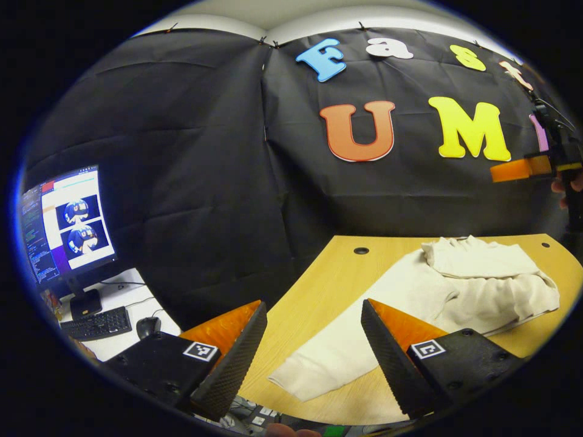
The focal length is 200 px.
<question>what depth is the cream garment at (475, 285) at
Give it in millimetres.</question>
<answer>246 millimetres</answer>
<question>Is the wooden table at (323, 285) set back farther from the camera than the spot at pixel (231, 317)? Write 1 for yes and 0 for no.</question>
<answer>1</answer>
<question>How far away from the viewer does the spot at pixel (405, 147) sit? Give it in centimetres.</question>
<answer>59.5 centimetres</answer>
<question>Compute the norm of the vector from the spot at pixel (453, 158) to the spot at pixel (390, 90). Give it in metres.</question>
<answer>0.402 metres</answer>
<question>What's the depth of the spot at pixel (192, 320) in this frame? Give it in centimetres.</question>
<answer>65.6 centimetres</answer>
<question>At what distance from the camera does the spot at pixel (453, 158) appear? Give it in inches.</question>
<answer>19.6 inches</answer>
